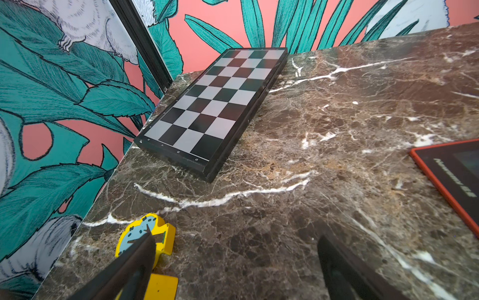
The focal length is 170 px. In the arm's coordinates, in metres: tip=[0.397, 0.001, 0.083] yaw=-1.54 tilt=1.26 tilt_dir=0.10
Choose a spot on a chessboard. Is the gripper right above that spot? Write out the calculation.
Chessboard: at (215, 106)
Going straight down, the gripper lands at: (254, 268)
Gap right in the image ≈ -0.038 m
Gap up in the image ≈ 0.185 m
Image right, in the arm's axes = (cos(yaw), sin(yaw)) = (cos(-1.54), sin(-1.54)) = (0.031, -1.000)
Image up, in the arm's axes = (-sin(yaw), cos(yaw)) = (1.000, 0.031)
Move = gap right · image right + gap up · image up = -0.038 · (0.031, -1.000) + 0.185 · (1.000, 0.031) = (0.184, 0.044) m
New position = tip + move = (0.397, 0.001) + (0.184, 0.044) = (0.581, 0.045) m
Distance to move = √(0.184² + 0.044²) = 0.189 m
Lined up (within 0.02 m)? 0.189 ≥ 0.02, so no
